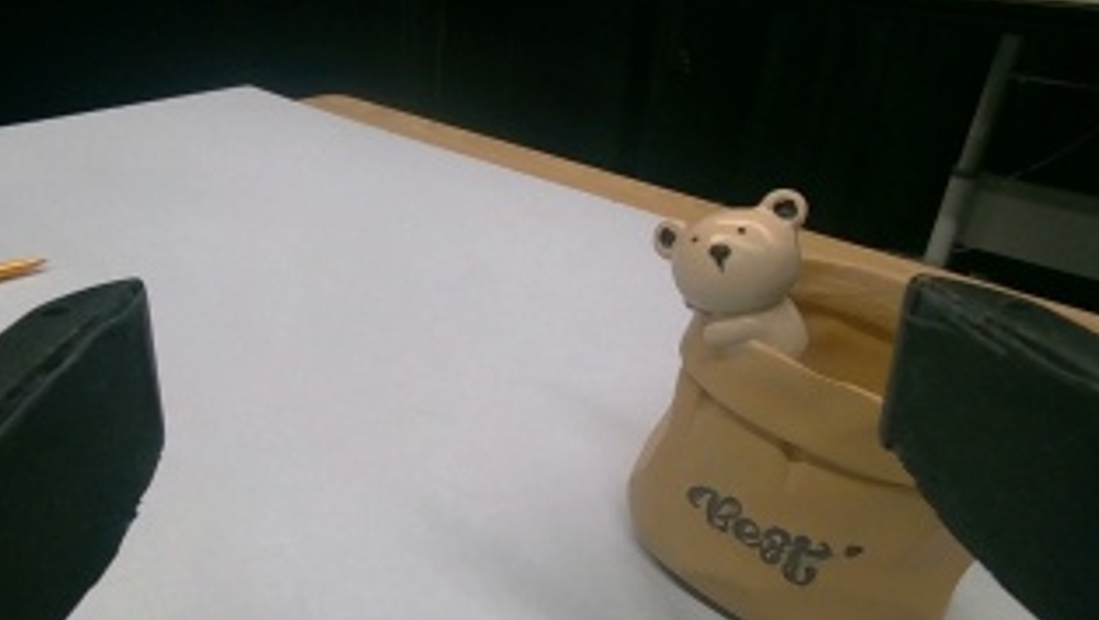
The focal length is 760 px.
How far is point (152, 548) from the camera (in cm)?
21.1
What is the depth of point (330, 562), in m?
0.210
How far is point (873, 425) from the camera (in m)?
0.155
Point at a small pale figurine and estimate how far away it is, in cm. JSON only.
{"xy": [733, 250], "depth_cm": 16.7}
